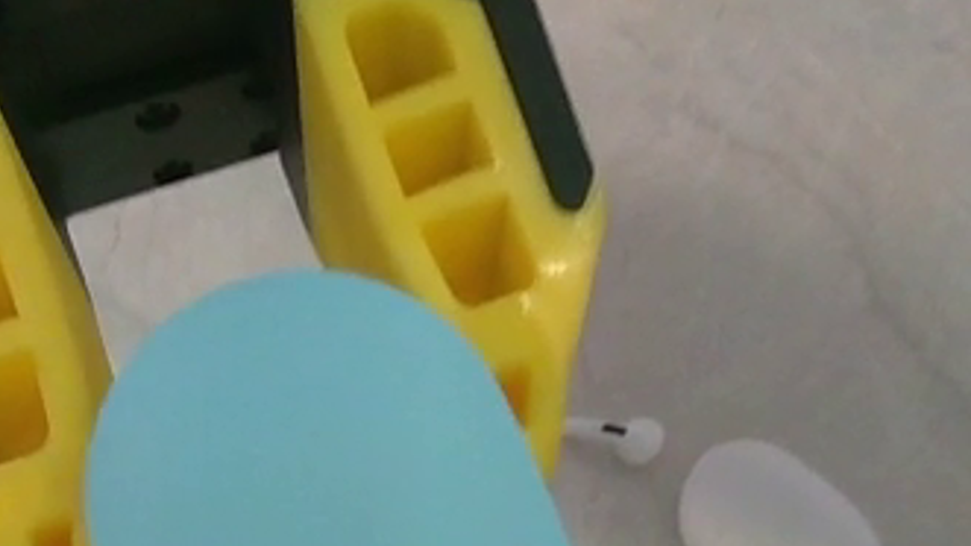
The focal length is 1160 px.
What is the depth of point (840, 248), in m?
0.411
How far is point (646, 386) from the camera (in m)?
0.384
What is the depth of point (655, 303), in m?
0.403
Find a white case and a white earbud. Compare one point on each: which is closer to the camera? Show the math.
White case: at (778, 535), depth ≈ 32.5 cm
White earbud: at (620, 441), depth ≈ 36.2 cm
Depths: 32.5 < 36.2
Closer: white case
